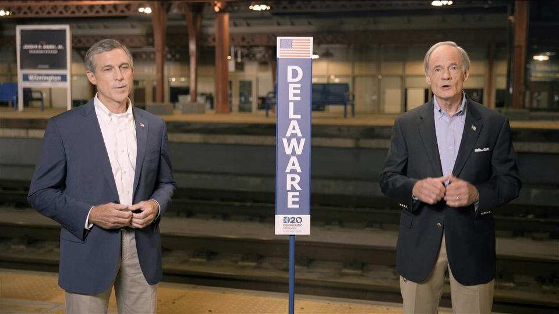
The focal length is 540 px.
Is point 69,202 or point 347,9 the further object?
point 347,9

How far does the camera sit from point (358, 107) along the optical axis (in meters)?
27.9

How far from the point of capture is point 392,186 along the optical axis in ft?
8.70

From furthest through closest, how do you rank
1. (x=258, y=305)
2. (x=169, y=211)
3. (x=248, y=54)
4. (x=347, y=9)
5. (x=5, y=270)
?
(x=248, y=54)
(x=347, y=9)
(x=169, y=211)
(x=5, y=270)
(x=258, y=305)

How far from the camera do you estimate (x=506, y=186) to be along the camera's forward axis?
2527mm

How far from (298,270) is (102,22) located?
84.3 ft

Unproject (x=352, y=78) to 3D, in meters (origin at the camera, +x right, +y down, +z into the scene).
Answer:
(3.75, -4.05, 27.89)

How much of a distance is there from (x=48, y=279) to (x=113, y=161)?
11.7 feet

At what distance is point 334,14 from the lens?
25953 millimetres

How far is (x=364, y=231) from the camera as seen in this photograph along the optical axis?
281 inches

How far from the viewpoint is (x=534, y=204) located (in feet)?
24.3

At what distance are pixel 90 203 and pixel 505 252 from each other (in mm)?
4921

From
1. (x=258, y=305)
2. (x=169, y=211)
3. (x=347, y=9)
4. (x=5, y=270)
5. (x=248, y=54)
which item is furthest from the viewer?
(x=248, y=54)

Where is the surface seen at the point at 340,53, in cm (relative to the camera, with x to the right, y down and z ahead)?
(313, -530, 2767)

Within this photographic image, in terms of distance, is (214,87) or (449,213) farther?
(214,87)

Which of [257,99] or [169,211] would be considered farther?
[257,99]

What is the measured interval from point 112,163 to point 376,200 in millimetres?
6072

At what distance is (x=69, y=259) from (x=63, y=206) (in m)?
0.27

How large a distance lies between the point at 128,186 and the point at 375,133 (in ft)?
29.0

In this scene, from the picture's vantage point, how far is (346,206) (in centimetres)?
827

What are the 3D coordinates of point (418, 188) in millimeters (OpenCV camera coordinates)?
(642, 146, 2500)

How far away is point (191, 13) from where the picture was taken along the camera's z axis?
2097 centimetres

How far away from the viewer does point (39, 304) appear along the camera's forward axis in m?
4.59
